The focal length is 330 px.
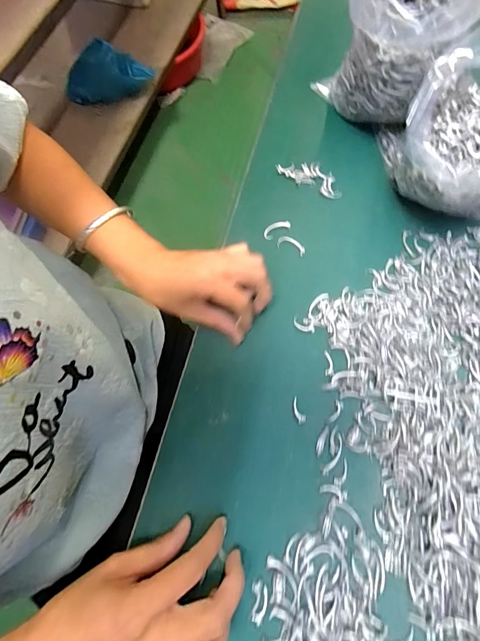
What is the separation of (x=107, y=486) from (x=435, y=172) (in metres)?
0.44

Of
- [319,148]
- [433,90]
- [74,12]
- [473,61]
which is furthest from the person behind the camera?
[74,12]

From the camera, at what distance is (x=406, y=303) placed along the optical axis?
12.30 inches

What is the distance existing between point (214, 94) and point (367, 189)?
1229 millimetres

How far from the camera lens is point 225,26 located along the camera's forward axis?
1290 mm

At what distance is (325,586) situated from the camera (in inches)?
11.00

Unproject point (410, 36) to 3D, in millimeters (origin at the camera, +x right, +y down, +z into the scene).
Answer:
(150, -248, 234)

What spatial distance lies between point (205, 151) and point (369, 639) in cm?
134.6

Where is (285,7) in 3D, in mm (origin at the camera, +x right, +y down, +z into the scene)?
(209, -1416, 1242)

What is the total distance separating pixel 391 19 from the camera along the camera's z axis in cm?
23.8

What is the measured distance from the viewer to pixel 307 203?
350 mm

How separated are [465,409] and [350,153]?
29.3 centimetres

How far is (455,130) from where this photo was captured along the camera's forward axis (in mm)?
259

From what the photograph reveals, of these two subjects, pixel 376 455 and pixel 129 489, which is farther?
pixel 129 489

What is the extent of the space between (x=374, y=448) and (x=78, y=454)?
0.875 feet

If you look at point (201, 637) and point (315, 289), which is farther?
point (315, 289)

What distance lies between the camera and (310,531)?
0.29 metres

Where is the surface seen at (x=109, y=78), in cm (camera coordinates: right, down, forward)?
(-38.7, -74.4, 92.9)

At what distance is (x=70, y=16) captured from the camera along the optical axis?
112.3cm

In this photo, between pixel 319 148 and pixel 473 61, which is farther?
pixel 319 148

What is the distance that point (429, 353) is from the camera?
30.1 cm

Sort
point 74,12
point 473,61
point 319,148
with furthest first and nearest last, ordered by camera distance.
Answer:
point 74,12
point 319,148
point 473,61

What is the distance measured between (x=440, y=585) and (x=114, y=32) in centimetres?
172.5
